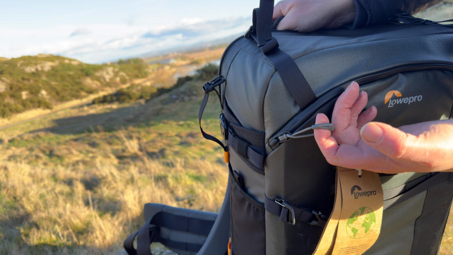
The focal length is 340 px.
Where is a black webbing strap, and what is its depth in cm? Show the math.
Pixel: (203, 106)
Edge pixels: (209, 139), (210, 81)
Span in pixels = √((210 - 209)² + (139 - 81)²) = 58 px
Real span ≈ 9.5 cm
Depth = focal length × real span / span in pixels = 340 × 9.5 / 58 = 55.7 cm
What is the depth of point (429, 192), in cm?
51.6
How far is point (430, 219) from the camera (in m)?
0.534
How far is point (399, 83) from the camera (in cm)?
42.3
